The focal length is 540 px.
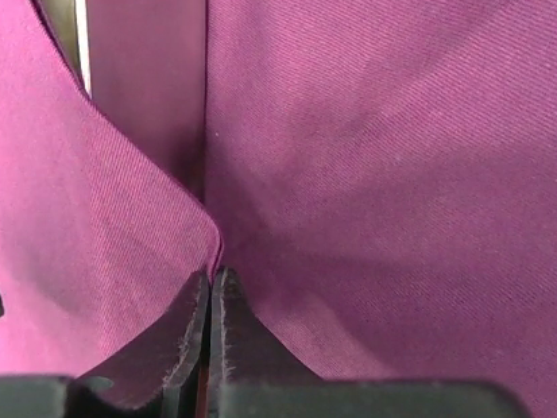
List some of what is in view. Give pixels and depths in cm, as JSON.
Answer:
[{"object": "cloth", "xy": [406, 128], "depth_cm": 12.6}]

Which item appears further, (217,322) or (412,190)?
(412,190)

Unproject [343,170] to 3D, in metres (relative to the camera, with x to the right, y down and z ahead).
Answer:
(0.016, -0.010, 0.139)

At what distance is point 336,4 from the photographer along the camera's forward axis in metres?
0.127

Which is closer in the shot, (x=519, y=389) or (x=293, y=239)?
(x=519, y=389)

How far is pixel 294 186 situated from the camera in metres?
0.149

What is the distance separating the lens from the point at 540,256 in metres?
0.114

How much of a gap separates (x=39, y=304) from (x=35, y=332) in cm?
1.5

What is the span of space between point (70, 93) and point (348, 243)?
82 mm

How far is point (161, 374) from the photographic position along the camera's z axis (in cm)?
7.6

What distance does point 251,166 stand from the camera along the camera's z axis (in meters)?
0.155

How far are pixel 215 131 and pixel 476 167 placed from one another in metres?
0.074

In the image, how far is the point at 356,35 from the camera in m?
0.126

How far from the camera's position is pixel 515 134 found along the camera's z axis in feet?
0.366

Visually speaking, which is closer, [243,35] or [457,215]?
[457,215]

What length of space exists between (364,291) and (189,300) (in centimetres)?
5.0

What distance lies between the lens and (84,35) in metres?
0.125

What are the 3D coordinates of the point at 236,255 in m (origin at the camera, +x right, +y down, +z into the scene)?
(-0.013, 0.015, 0.167)
